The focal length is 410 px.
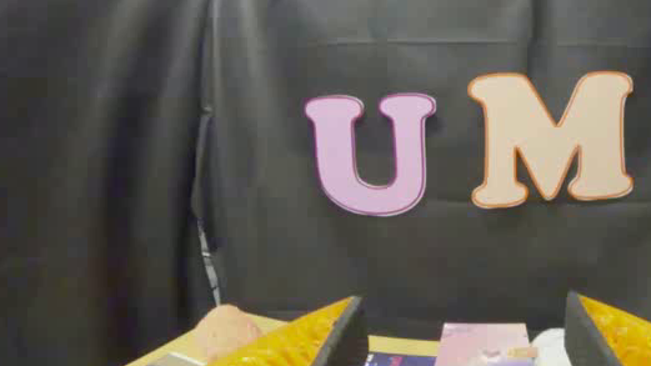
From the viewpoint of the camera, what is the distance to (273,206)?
1025 millimetres

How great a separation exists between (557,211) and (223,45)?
3.150 ft

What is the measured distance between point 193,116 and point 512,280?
931mm

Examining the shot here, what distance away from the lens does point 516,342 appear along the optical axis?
59.6 cm

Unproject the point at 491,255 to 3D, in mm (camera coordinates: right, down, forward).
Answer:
(351, 189, 830)

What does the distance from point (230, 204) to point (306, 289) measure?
0.310 meters

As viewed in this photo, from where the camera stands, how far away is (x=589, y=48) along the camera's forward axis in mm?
696

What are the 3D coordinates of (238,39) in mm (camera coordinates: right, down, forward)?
(-257, -415, 1020)

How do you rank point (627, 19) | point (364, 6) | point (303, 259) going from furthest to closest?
1. point (303, 259)
2. point (364, 6)
3. point (627, 19)

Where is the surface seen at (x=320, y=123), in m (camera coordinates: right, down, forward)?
(-0.015, -0.158, 0.957)

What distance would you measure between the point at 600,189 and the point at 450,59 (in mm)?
466

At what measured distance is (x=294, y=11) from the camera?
38.17 inches

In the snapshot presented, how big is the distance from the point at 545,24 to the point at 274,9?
2.244 ft

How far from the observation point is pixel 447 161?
84.5 centimetres

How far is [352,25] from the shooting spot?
90.8cm

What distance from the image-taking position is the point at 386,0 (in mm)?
872

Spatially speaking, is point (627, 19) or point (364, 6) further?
point (364, 6)

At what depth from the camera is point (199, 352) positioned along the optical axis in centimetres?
75.7

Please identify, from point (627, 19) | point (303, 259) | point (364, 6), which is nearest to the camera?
point (627, 19)

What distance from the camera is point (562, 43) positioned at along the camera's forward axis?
71.9 centimetres

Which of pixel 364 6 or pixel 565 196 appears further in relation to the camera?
pixel 364 6

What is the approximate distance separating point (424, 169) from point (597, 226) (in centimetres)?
41.1

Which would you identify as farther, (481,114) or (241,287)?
(241,287)
